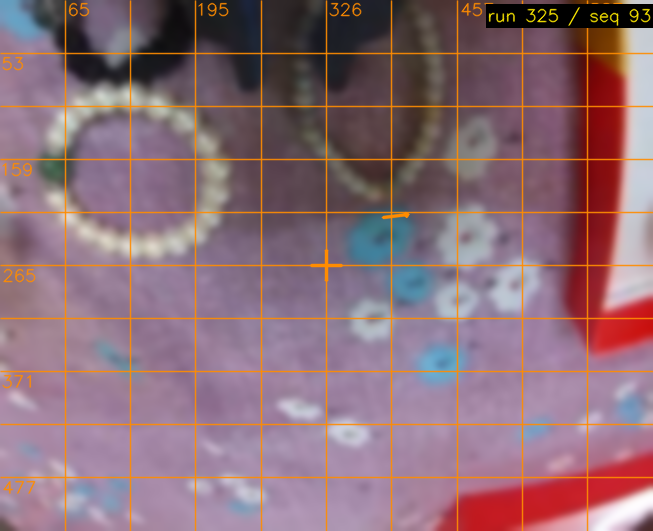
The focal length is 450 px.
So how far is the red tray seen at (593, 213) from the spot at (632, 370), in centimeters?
14.6
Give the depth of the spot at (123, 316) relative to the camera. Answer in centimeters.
18.2
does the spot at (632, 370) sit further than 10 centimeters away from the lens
Yes
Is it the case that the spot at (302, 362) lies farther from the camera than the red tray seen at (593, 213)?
Yes
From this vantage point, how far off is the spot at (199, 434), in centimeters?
23.9
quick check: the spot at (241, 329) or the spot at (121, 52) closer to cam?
spot at (121, 52)
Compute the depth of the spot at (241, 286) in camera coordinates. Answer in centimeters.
17.1
